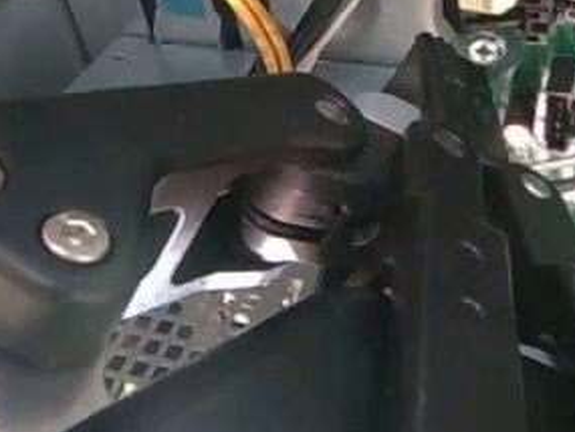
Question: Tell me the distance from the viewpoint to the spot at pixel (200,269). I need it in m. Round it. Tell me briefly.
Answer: The depth of the spot at pixel (200,269) is 0.11 m.

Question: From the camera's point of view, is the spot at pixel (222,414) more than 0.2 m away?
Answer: No.

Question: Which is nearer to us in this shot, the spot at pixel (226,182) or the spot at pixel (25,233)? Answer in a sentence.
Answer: Out of the spot at pixel (226,182) and the spot at pixel (25,233), closest to the camera is the spot at pixel (25,233).

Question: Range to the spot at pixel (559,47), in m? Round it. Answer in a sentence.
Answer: From the lens, the spot at pixel (559,47) is about 0.15 m away.

